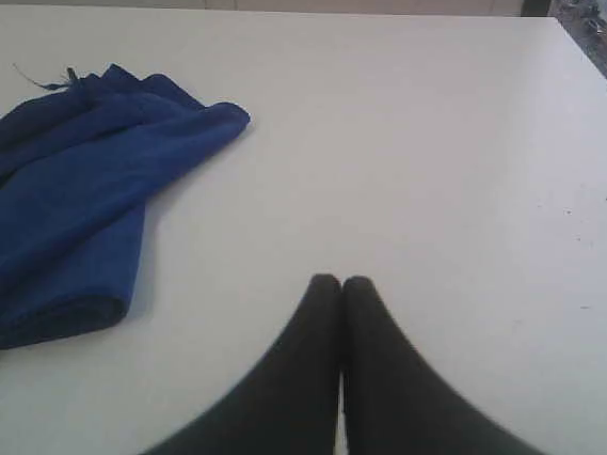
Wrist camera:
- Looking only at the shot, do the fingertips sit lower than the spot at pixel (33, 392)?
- No.
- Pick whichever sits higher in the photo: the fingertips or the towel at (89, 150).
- The towel at (89, 150) is higher in the photo.
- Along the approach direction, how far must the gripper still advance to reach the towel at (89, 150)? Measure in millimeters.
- Around 301 millimeters to go.
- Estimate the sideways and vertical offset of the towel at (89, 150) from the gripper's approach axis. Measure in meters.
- Move 0.195 meters left and 0.054 meters down.
